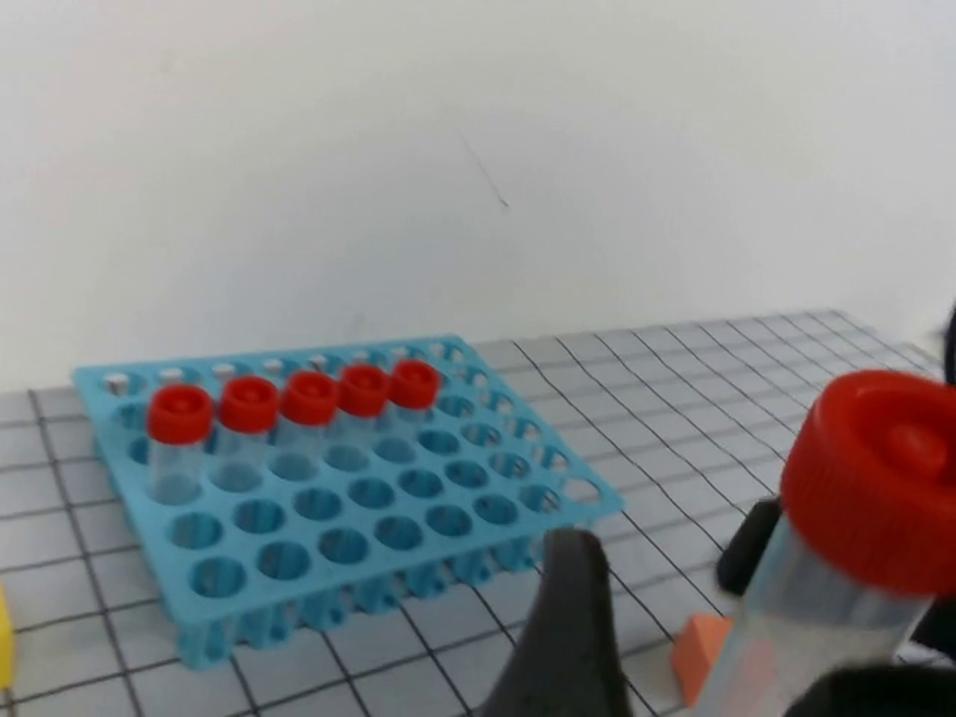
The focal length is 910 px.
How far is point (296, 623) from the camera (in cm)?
46.7
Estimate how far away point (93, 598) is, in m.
0.466
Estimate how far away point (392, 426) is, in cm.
53.8
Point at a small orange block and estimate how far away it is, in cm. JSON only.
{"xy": [701, 655], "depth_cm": 48.7}
